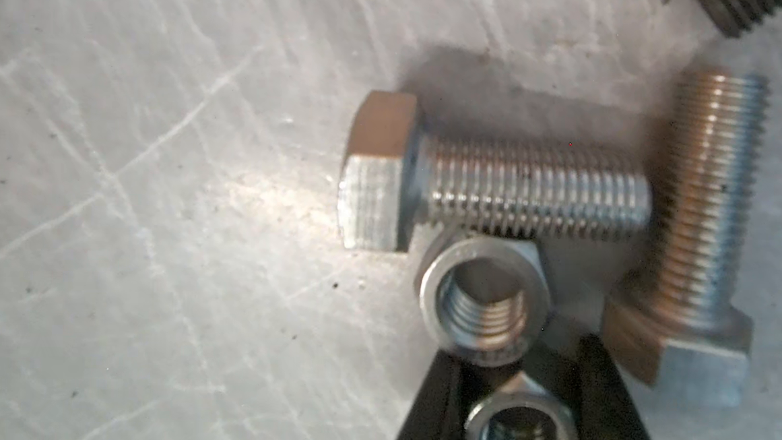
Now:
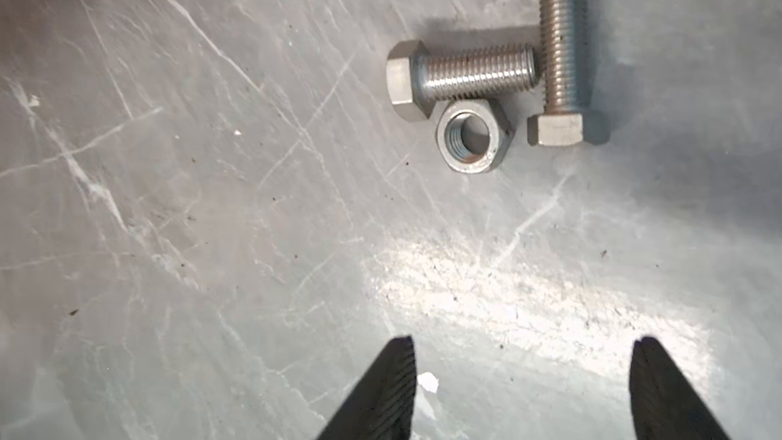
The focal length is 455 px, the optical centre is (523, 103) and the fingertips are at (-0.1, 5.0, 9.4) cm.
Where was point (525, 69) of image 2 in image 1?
[633, 213]
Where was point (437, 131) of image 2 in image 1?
[425, 267]
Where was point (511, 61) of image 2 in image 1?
[609, 191]
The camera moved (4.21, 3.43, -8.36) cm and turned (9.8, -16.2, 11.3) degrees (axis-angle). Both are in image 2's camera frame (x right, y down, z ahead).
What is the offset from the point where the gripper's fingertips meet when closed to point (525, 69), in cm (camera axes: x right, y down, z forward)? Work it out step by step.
In image 1: (633, 213)
Lens distortion: small
With the camera's turn undone = (633, 213) rotated by (-9.8, 16.2, -11.3) degrees = (828, 277)
Disparity in x = 828 - 525 = 303 px
Pixels from centre = 828 - 523 = 305 px
Depth = (focal length * move right - pixels from centre * move ahead) / disparity = (455 * 4.21 - 305 * (-8.36)) / 303 = (1915.55 - (-2549.8)) / 303 = 4465.35 / 303 = 14.7 cm
Right of the camera = (x - centre x) * depth / focal length = (525 - 523) * 14.7 / 455 = 0.1 cm
Down from the camera = (y - centre y) * depth / focal length = (69 - 103) * 14.7 / 455 = -1.1 cm
From the fingertips = (right, down, depth) - fingertips = (0.1, -1.1, 14.7) - (-0.1, 5.0, 9.4) = (0.2, -6.1, 5.3) cm
Between the fingers? no
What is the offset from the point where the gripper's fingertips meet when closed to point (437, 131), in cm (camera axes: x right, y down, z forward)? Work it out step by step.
In image 1: (425, 267)
Lens distortion: small
With the camera's turn undone = (425, 267) rotated by (-9.8, 16.2, -11.3) degrees = (596, 364)
Disparity in y = 364 - 131 = 233 px
Pixels from centre = 364 - 103 = 261 px
Depth = (focal length * move down - pixels from centre * move ahead) / disparity = (455 * 3.43 - 261 * (-8.36)) / 233 = (1560.65 - (-2181.96)) / 233 = 3742.61 / 233 = 16.1 cm
Right of the camera = (x - centre x) * depth / focal length = (437 - 523) * 16.1 / 455 = -3.0 cm
Down from the camera = (y - centre y) * depth / focal length = (131 - 103) * 16.1 / 455 = 1.0 cm
From the fingertips = (right, down, depth) - fingertips = (-3.0, 1.0, 16.1) - (-0.1, 5.0, 9.4) = (-2.9, -4.0, 6.7) cm
Between the fingers? no
